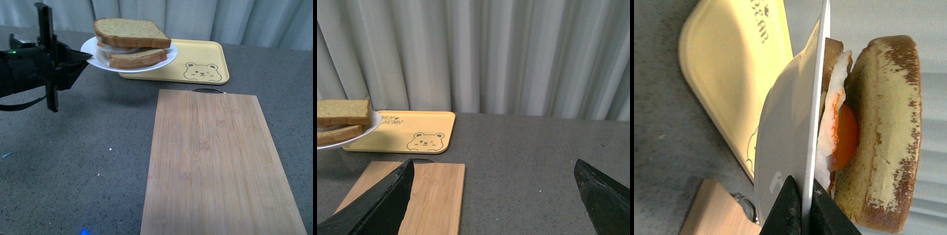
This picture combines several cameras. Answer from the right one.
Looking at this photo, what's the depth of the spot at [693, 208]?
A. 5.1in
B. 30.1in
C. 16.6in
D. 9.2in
D
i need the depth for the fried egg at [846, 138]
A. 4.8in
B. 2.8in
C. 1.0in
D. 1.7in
A
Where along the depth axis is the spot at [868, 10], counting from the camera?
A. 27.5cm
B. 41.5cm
B
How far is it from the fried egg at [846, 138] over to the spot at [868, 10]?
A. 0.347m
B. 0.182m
A
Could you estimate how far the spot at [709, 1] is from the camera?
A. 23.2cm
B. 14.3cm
A
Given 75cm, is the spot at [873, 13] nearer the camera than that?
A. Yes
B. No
A
